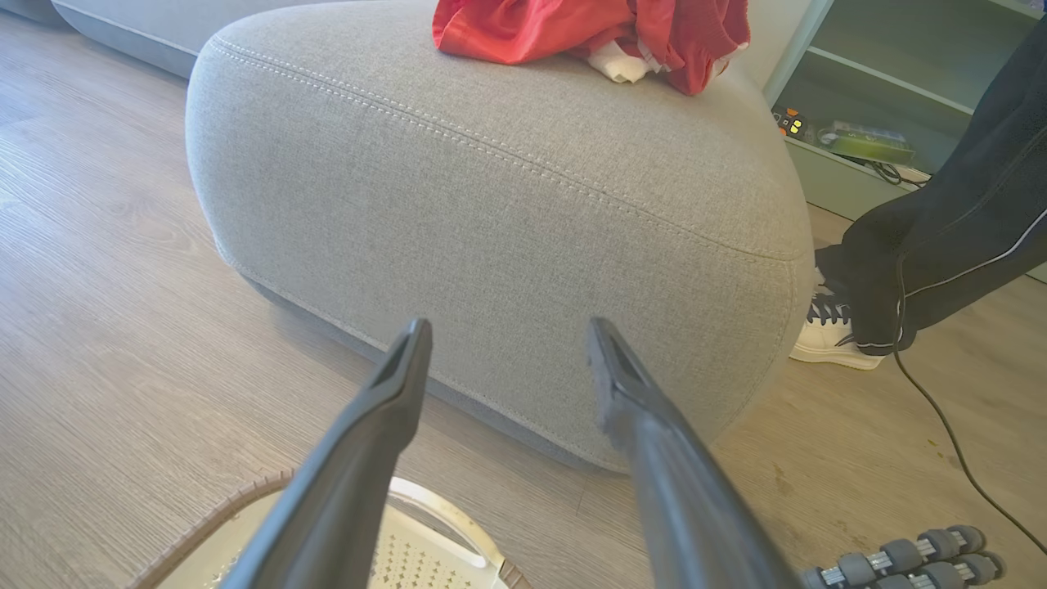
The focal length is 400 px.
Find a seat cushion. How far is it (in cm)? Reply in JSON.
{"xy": [496, 199], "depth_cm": 26.6}
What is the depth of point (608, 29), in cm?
33.0
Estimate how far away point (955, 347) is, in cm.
88.1
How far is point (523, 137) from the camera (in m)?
0.266
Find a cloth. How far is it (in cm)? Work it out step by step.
Location: (681, 33)
Edge pixels: (438, 47), (743, 47)
Apparent span = 743 - 438 = 305 px
Physical span ≈ 25.3 cm
Distance = focal length × physical span / apparent span = 400 × 25.3 / 305 = 33.2 cm
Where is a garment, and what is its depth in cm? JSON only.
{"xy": [965, 223], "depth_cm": 51.9}
